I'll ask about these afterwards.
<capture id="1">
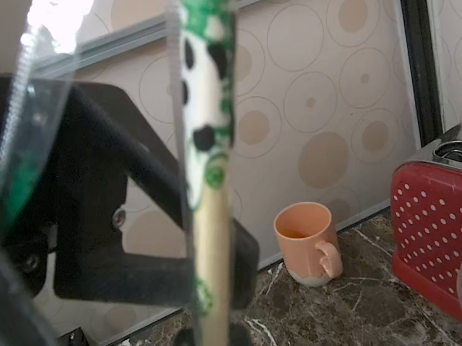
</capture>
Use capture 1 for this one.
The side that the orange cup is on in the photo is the right.
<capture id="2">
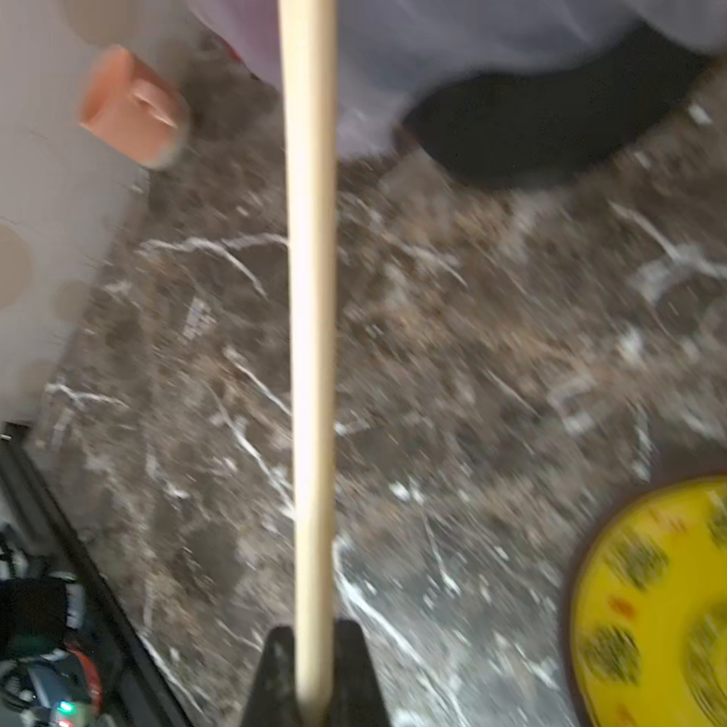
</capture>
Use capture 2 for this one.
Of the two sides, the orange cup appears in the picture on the left.
